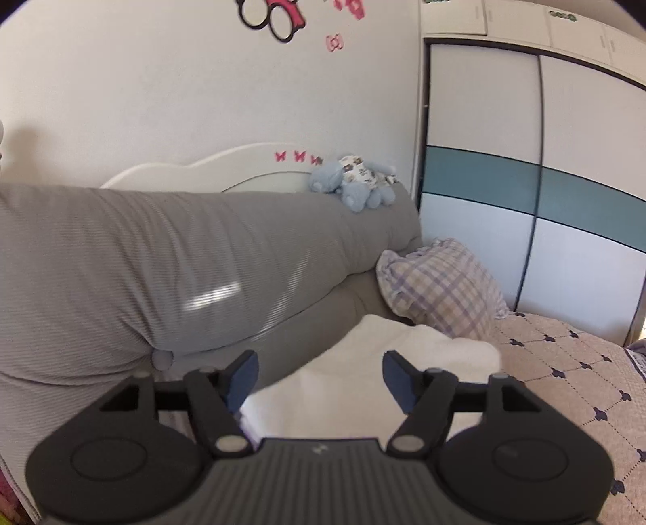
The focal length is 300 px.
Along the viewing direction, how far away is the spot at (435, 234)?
177.6 cm
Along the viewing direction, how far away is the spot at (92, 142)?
34.5 cm
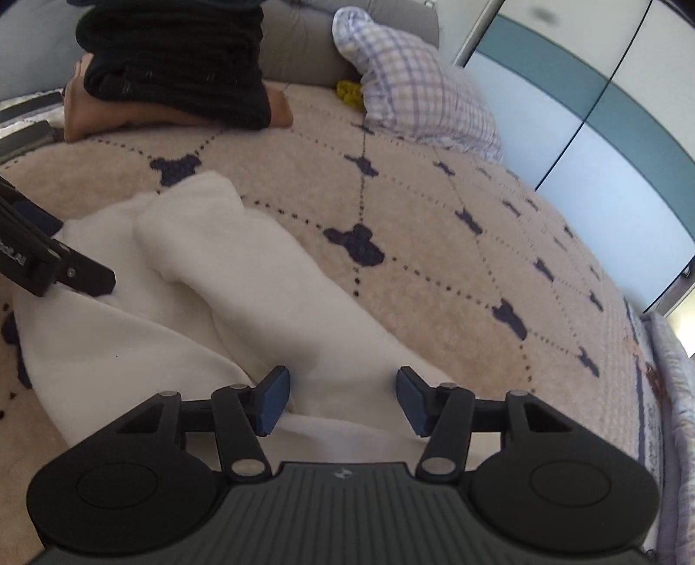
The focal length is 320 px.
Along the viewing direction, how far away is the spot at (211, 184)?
18.8 cm
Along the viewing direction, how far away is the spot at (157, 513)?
3.9 cm
